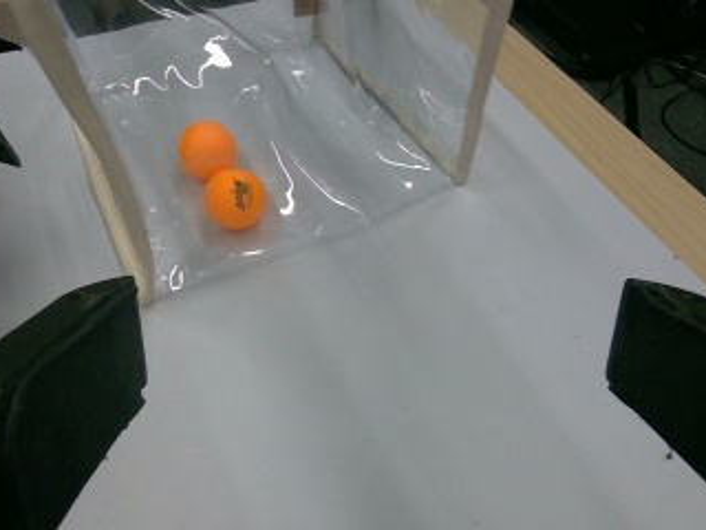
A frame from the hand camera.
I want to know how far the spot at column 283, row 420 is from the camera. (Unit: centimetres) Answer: Approximately 26.2 centimetres.
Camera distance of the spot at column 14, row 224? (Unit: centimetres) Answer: Approximately 30.7 centimetres.
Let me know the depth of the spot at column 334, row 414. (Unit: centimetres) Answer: Approximately 26.7 centimetres.
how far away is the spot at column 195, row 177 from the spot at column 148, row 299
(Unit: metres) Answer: Approximately 0.100 metres.
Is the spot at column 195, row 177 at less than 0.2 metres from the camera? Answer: No.
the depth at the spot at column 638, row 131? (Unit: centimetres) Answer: Approximately 137.6 centimetres.
